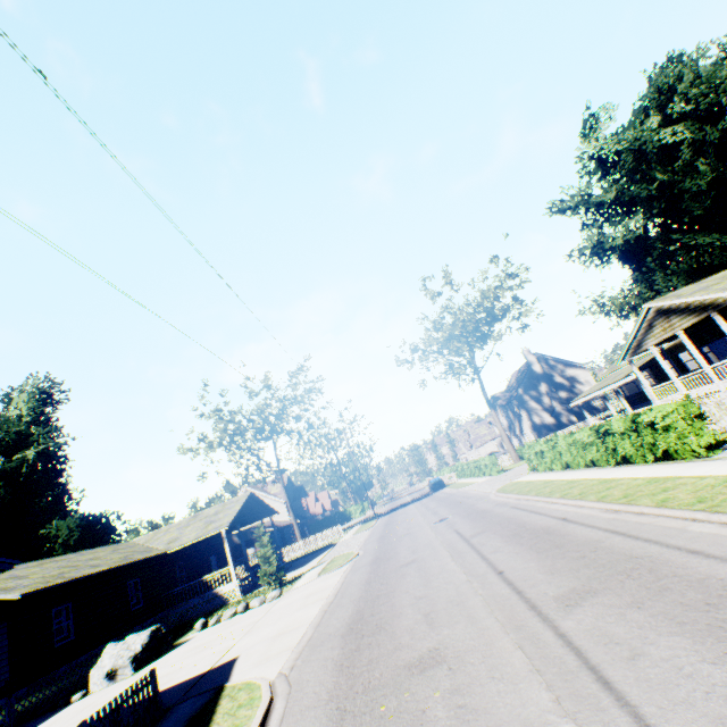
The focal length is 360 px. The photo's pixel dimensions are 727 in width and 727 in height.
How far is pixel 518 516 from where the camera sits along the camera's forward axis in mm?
13773

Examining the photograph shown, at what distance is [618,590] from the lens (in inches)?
227

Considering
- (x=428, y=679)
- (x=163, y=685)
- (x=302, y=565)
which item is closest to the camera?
(x=428, y=679)

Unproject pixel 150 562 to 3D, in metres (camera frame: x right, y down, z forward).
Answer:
(-14.15, 13.25, 24.16)

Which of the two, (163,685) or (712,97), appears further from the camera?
(712,97)

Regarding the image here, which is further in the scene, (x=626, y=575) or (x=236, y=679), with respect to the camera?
(x=236, y=679)

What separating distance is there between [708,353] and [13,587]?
136ft

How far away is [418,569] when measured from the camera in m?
12.0

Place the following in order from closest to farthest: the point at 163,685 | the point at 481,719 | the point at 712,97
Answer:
the point at 481,719 < the point at 163,685 < the point at 712,97

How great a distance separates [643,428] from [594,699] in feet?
36.9

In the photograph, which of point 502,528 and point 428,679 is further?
point 502,528

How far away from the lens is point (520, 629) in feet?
19.0

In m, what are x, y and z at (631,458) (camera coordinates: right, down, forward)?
(10.33, 3.66, 14.04)

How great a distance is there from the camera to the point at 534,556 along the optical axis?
8.83 m

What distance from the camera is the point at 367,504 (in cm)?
7888

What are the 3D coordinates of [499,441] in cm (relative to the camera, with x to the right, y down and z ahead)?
(2439, 1398, 6531)

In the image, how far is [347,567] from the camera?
1819 centimetres

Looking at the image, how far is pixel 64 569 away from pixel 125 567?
3443 mm

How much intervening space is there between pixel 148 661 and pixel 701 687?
19.3m

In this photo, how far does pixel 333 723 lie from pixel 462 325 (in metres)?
33.5

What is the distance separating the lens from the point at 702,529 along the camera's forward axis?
6.61m

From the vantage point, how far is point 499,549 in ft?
34.7

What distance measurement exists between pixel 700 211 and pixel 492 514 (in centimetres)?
5057
